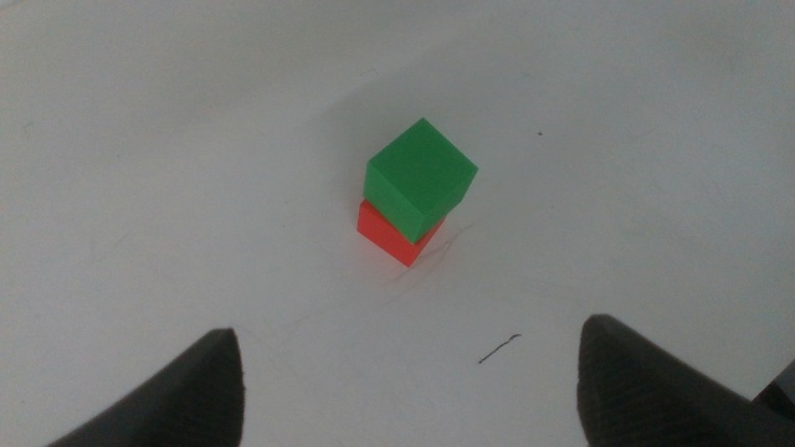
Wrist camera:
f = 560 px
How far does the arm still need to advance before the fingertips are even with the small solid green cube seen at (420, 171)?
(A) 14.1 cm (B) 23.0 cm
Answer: (B)
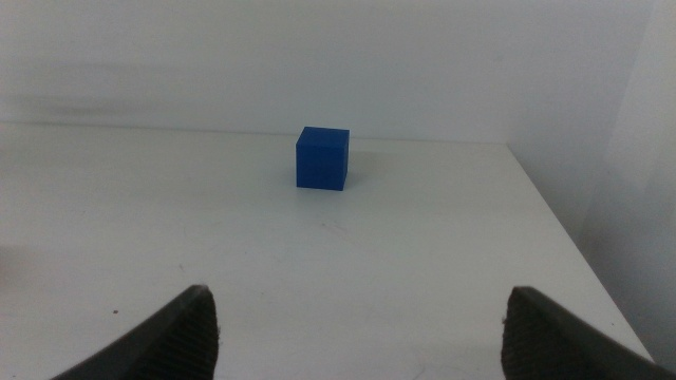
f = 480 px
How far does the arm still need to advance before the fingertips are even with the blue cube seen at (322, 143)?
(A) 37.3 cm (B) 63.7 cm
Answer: (A)
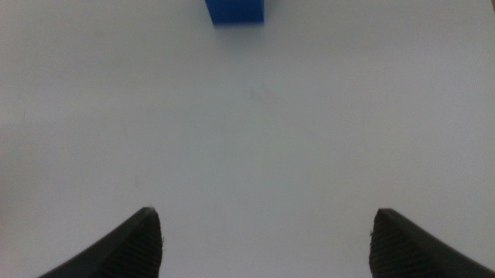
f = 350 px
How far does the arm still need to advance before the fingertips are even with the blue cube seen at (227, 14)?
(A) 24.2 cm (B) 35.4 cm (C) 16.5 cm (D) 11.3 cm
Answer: (A)
